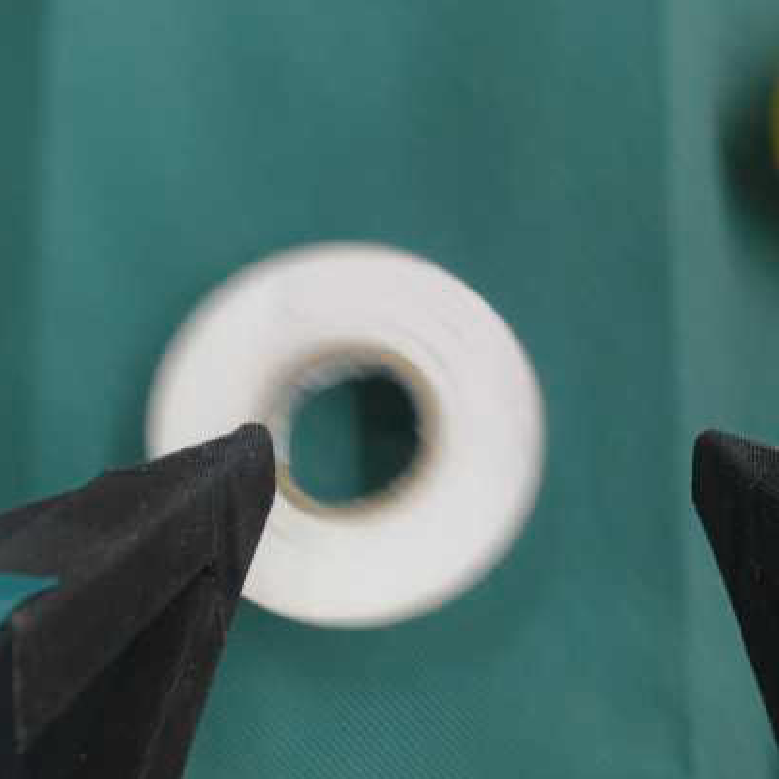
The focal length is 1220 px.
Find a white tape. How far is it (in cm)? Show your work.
Position in the image: (312, 314)
Opposite edges: (249, 270), (463, 589)
Apparent size = √((463 − 249)² + (589 − 270)²) = 384 px
True size ≈ 7.7 cm
Distance = focal length × true size ÷ apparent size = 1220 × 7.7 ÷ 384 = 24.5 cm
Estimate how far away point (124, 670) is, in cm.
13.6
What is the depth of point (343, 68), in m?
0.275
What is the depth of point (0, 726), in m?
0.093
